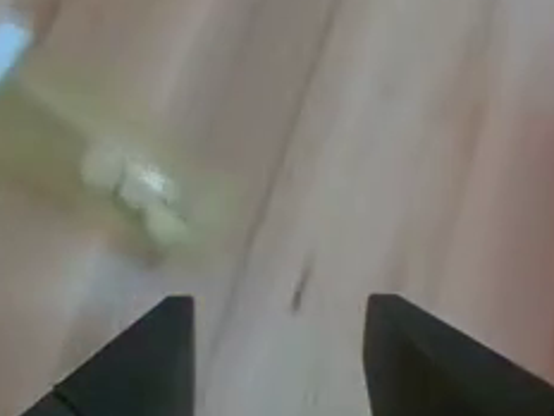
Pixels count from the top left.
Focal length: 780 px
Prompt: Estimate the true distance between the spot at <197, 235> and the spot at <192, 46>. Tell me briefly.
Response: It's about 0.048 m.

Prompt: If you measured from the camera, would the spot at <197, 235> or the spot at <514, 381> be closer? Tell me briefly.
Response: the spot at <514, 381>

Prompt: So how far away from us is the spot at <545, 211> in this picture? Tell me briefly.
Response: It's roughly 0.236 m from the lens.

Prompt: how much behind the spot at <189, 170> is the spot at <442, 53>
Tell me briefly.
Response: It's 0.039 m farther away.

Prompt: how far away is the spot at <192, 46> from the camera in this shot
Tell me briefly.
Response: 0.193 m.

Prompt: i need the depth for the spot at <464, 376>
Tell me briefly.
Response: Its depth is about 0.081 m.

